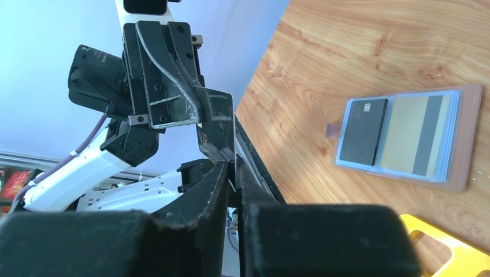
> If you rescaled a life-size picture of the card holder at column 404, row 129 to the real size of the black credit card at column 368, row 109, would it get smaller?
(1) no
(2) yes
(2)
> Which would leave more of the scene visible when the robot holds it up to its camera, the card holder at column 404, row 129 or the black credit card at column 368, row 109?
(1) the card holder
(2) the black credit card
(2)
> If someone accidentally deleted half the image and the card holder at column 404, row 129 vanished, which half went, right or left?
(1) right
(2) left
(1)
